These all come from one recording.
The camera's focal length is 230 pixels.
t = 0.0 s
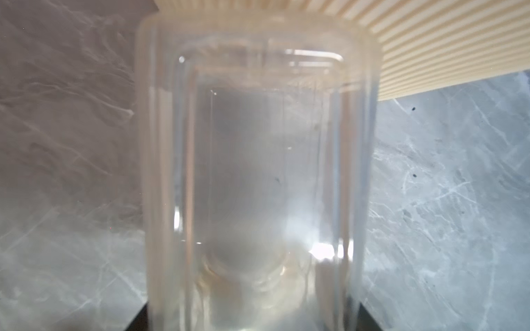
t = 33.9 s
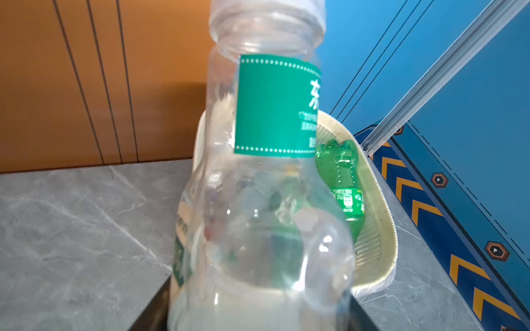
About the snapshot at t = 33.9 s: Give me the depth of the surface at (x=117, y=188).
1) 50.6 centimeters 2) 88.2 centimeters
1) 50.6 centimeters
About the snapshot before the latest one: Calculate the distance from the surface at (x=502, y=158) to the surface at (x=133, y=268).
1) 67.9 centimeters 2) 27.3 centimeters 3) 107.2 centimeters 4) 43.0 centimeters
2) 27.3 centimeters
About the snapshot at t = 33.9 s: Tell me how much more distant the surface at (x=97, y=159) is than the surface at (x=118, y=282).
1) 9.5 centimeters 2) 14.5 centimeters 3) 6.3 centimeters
1) 9.5 centimeters
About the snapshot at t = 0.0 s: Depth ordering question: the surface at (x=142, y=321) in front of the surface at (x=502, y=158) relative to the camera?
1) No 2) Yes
2) Yes
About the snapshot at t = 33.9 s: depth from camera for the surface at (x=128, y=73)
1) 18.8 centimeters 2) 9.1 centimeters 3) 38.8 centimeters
3) 38.8 centimeters
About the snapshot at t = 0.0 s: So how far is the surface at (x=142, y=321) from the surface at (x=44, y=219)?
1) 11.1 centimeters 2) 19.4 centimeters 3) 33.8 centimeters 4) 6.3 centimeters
1) 11.1 centimeters
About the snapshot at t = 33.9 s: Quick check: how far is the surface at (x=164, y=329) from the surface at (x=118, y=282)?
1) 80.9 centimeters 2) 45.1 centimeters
2) 45.1 centimeters
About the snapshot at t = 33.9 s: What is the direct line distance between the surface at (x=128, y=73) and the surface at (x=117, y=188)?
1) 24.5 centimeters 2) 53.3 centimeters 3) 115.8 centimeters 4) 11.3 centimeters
1) 24.5 centimeters
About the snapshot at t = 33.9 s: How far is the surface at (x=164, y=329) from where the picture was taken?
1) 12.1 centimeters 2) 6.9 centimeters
2) 6.9 centimeters
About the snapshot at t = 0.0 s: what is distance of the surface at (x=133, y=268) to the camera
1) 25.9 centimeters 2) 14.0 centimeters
2) 14.0 centimeters
